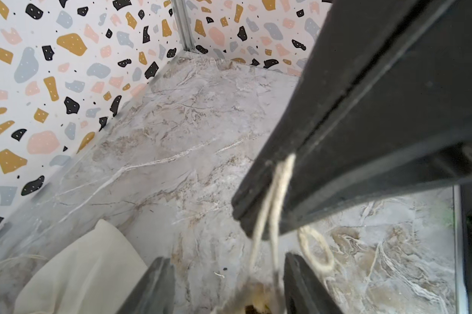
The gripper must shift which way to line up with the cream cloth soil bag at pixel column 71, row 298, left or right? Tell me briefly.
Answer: Confirmed: left.
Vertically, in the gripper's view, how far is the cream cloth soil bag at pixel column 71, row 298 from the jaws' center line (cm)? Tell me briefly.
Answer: Target offset 23cm down.
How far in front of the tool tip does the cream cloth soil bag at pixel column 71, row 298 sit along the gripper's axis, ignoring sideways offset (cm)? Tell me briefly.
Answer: Close to 13cm.
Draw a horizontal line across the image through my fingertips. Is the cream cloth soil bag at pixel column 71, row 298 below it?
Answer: Yes.
